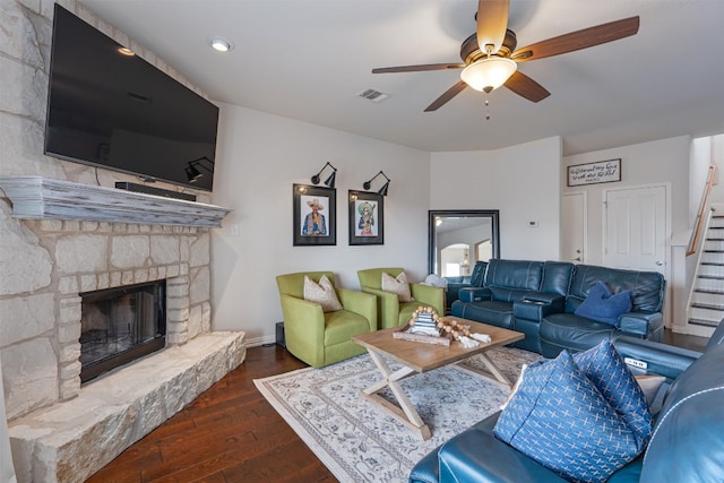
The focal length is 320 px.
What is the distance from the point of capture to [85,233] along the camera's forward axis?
204 cm

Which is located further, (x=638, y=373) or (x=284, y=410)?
(x=284, y=410)

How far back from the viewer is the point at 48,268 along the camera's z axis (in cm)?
185

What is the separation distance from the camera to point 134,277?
2.39m

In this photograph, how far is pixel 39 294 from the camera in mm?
1805

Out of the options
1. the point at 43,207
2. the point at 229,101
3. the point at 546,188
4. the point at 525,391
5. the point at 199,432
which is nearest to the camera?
the point at 525,391

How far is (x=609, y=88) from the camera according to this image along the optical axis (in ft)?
9.86

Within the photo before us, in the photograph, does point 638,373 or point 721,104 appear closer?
point 638,373

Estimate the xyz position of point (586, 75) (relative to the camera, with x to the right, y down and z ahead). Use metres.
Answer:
(1.91, -1.42, 2.76)

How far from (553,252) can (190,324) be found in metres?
4.60

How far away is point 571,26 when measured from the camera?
212cm

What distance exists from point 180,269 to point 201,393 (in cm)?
105

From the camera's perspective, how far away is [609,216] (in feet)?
16.4

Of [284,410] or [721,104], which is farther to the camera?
[721,104]

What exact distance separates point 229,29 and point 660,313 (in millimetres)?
4342

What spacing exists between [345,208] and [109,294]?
8.82ft

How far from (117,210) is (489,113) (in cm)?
362

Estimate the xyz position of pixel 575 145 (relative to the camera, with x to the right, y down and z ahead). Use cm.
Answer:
(318, -143, 482)

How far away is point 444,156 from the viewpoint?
5.30 m

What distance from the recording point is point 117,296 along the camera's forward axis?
2.44 meters

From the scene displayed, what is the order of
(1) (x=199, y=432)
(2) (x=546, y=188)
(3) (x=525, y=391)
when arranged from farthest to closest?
1. (2) (x=546, y=188)
2. (1) (x=199, y=432)
3. (3) (x=525, y=391)

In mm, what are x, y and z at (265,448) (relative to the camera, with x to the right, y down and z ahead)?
(-570, 1221, 1909)

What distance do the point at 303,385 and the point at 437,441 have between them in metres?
1.19
